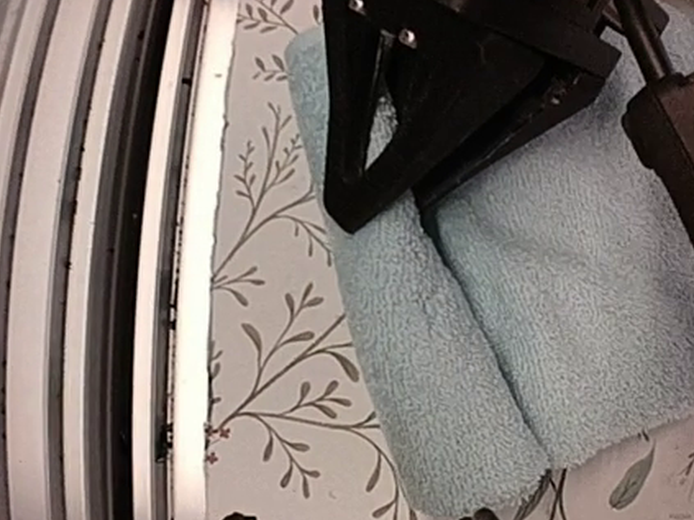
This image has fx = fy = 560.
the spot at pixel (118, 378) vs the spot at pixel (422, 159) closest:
The spot at pixel (422, 159)
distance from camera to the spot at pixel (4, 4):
21.4cm
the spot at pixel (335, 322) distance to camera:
18.9cm
